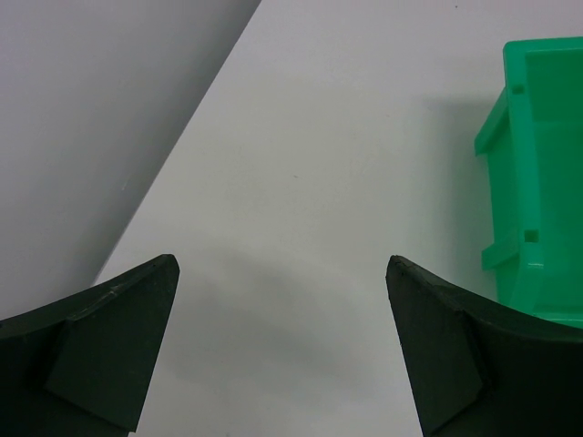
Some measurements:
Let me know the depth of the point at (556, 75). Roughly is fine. 22 cm.
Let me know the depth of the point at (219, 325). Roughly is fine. 28 cm.
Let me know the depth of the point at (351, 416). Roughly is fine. 24 cm.
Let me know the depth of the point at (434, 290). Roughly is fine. 10 cm.
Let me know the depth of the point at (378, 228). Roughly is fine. 28 cm.
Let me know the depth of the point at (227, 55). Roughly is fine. 47 cm.
